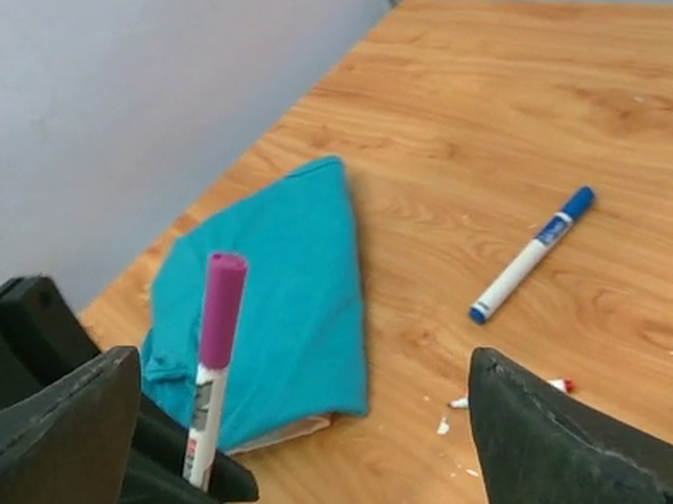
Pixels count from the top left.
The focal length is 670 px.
**Question:** How far from the camera would you say the spot at (245,379) is?
[a] 14.8 cm
[b] 23.0 cm
[c] 35.8 cm
[d] 55.7 cm
**Answer:** [d] 55.7 cm

**Question:** How far from the camera would you say the spot at (11,272) is?
[a] 332.9 cm
[b] 161.4 cm
[c] 78.3 cm
**Answer:** [c] 78.3 cm

**Question:** How far from the camera would you say the spot at (203,195) is?
[a] 41.0 cm
[b] 173.1 cm
[c] 356.0 cm
[d] 84.2 cm
**Answer:** [d] 84.2 cm

**Question:** How far from the camera would you say the spot at (565,215) is?
[a] 53.5 cm
[b] 29.3 cm
**Answer:** [a] 53.5 cm

